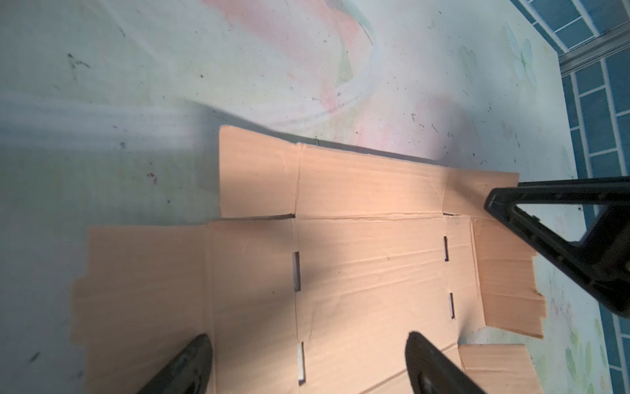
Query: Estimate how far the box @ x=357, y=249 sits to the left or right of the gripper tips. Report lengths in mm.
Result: 35 mm to the right to line up with the box @ x=357, y=249.
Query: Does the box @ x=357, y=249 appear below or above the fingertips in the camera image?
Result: The box @ x=357, y=249 appears above the fingertips in the camera image.
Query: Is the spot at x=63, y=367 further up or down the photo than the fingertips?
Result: The spot at x=63, y=367 is further down in the photo.
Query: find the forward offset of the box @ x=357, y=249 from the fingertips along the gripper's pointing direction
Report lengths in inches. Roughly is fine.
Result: The box @ x=357, y=249 is 2 in ahead.
